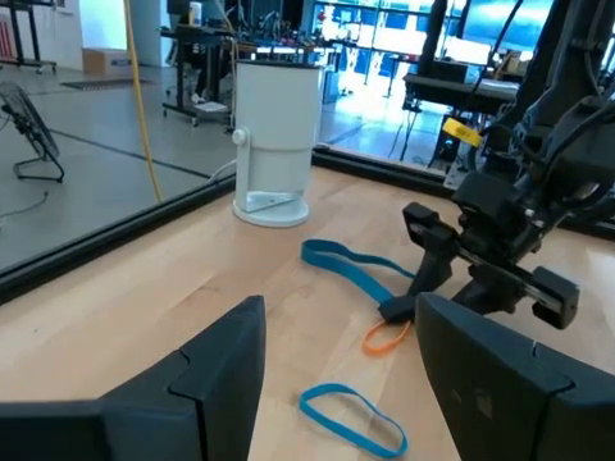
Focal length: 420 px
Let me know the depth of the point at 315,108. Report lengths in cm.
About 49.1 centimetres
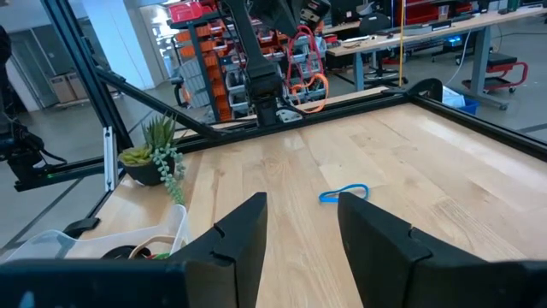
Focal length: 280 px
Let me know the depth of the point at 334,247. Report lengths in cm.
About 32.6 centimetres
